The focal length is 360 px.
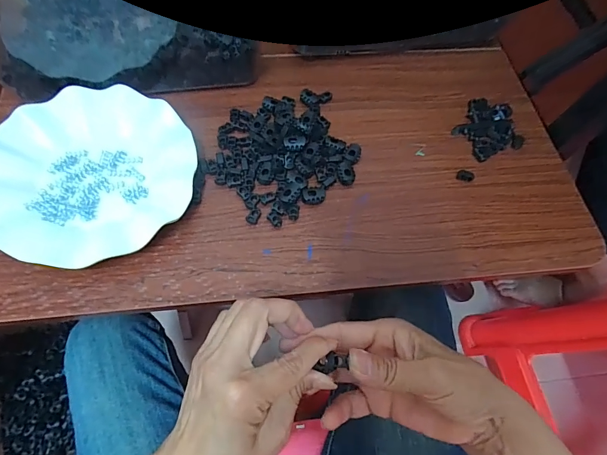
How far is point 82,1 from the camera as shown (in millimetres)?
401

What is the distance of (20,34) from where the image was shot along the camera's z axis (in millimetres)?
359

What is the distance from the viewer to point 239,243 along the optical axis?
12.80 inches

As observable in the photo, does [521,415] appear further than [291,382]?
Yes

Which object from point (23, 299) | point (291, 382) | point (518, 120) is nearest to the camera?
point (291, 382)

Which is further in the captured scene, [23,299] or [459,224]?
[459,224]

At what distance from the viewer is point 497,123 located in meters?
0.403

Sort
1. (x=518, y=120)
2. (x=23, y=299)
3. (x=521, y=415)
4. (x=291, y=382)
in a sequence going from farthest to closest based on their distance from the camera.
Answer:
(x=518, y=120) → (x=23, y=299) → (x=521, y=415) → (x=291, y=382)

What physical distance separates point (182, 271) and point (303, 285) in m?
0.106

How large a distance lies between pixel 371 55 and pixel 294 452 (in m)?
0.495

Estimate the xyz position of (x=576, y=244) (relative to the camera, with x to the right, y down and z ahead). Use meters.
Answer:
(0.255, 0.016, 0.358)

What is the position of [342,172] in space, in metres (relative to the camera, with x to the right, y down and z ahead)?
(0.037, -0.053, 0.353)

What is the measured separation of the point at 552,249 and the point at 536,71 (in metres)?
0.236

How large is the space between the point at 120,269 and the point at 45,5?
1.085 feet

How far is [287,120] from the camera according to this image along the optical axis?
0.358m

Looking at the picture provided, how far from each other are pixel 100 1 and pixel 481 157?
465mm

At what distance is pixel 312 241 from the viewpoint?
0.329m

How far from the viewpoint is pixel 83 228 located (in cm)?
29.8

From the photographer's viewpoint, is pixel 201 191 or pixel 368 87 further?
pixel 368 87

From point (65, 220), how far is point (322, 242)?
22.8 centimetres

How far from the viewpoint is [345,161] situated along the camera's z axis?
36.1 cm

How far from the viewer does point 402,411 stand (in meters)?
0.273

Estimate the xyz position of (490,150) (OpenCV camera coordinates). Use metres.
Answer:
(0.193, -0.080, 0.390)
